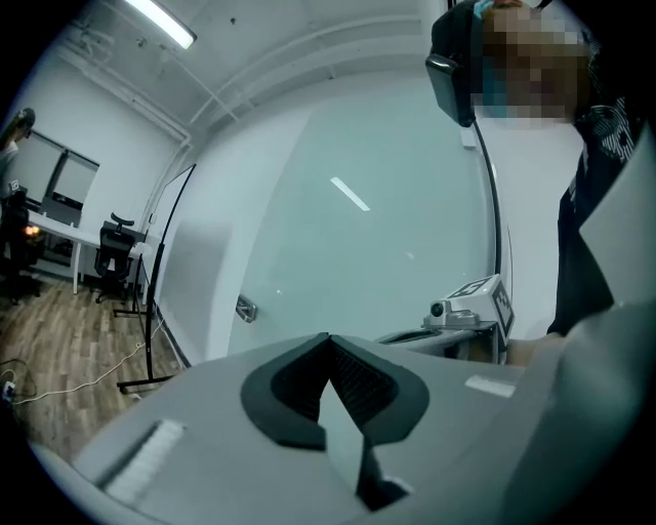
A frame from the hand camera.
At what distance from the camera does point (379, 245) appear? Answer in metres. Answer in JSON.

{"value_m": 0.491}

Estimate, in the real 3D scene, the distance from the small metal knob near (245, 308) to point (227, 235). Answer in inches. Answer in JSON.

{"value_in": 29.8}

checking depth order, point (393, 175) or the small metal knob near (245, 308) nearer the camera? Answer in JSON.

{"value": "point (393, 175)"}

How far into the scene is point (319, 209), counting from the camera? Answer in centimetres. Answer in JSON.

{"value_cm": 62.0}

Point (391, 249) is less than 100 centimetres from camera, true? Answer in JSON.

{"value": true}

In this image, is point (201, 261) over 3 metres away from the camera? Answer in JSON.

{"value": false}

